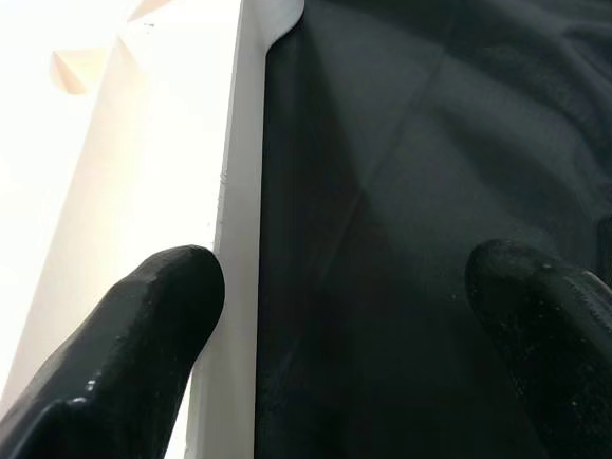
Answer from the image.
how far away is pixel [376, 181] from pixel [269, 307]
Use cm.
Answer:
approx. 5.9 centimetres
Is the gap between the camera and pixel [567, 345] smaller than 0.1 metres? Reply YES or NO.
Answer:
YES
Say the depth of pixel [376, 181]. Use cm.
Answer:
approx. 15.5 centimetres
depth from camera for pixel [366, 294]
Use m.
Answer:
approx. 0.134 metres
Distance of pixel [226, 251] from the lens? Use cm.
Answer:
approx. 10.8 centimetres
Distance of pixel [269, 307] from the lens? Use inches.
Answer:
approx. 5.5 inches
